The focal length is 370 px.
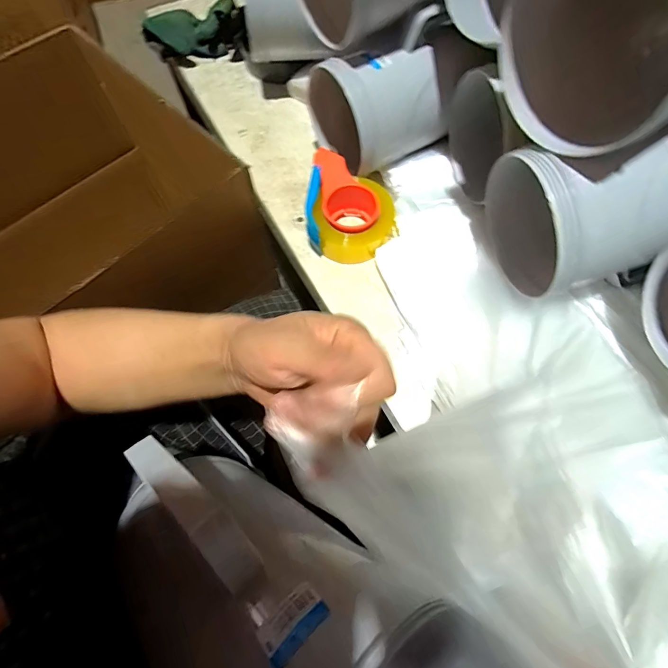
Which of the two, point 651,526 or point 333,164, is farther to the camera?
point 333,164

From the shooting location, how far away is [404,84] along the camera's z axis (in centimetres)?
49.8

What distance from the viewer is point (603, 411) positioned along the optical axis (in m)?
0.339

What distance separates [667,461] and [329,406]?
1.319ft

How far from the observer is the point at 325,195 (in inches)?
20.83

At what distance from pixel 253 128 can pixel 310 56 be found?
0.153 metres

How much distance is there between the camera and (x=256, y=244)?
628mm

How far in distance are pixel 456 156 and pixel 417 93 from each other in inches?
5.13

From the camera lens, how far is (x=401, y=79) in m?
0.495

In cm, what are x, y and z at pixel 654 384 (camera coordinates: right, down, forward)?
(38.1, 6.0, 43.8)

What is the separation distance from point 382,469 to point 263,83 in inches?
30.60

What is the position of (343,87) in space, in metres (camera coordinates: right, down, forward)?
(0.013, -0.334, 0.500)

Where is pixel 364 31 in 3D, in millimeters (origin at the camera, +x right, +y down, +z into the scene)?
(38, -377, 461)

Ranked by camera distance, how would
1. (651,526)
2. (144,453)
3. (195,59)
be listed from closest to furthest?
(144,453), (651,526), (195,59)

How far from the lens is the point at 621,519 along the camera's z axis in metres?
0.365

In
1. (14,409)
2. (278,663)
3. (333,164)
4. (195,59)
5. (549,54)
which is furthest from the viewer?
(195,59)

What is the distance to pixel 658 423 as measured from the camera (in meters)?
0.391

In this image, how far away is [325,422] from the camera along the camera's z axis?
0.624 feet

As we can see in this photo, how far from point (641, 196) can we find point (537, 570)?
0.330 meters

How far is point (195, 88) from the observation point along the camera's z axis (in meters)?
0.723

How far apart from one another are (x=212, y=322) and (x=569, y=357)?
0.335 metres

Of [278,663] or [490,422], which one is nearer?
[278,663]
